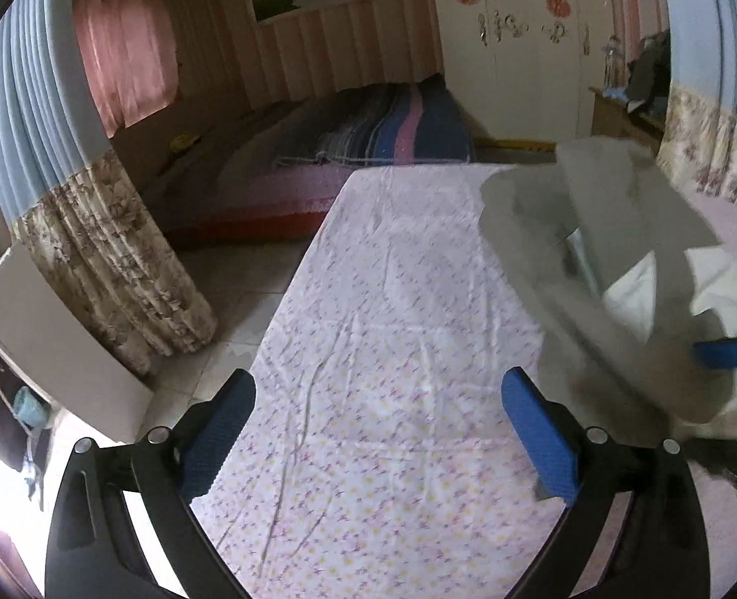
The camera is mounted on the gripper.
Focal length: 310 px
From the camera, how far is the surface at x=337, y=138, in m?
Roughly 1.321 metres.
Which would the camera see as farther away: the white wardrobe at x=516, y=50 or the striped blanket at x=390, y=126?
It's the white wardrobe.
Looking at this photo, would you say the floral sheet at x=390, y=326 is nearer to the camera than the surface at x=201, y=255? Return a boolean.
true
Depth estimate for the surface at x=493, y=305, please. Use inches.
The camera is 11.5 inches from the surface at x=493, y=305.
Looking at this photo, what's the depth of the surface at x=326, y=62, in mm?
That's 2453 millimetres.
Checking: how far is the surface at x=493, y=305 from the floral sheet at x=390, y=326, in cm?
About 10.6 centimetres.
